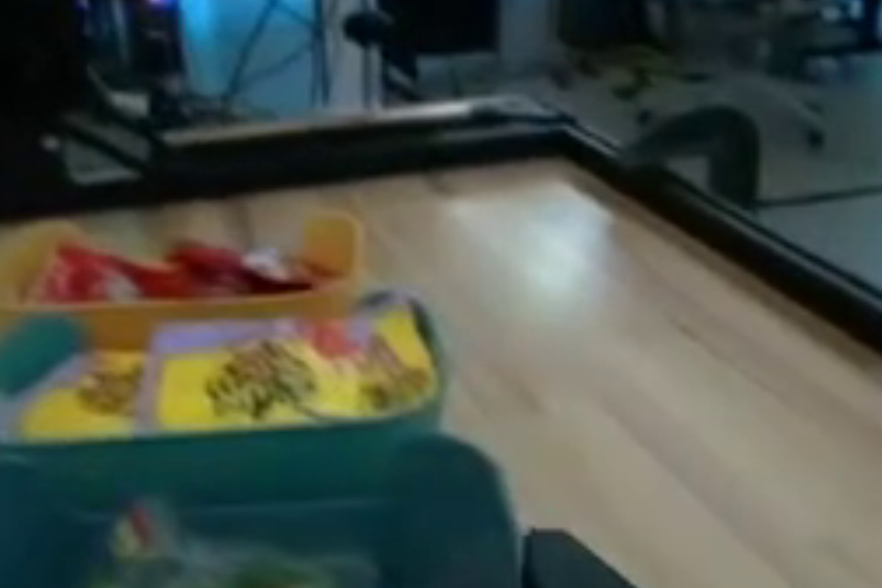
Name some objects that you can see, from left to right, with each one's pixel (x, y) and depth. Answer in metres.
yellow candy bag: [92, 393], 0.384 m
yellow candy bag: [376, 362], 0.390 m

